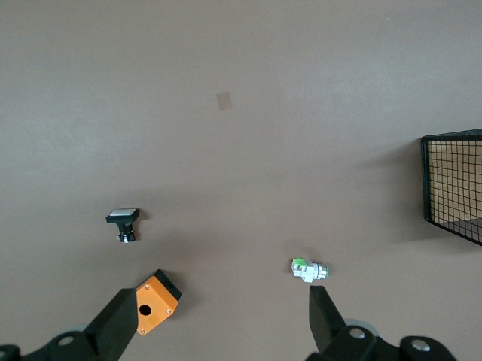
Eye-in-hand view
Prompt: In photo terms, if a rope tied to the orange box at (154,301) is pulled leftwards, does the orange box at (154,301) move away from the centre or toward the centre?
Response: away from the centre

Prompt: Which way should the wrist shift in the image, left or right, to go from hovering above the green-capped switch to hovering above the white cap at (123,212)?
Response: left

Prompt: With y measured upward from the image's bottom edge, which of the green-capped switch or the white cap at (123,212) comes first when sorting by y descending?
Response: the white cap

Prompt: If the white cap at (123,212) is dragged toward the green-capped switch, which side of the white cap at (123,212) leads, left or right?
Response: right

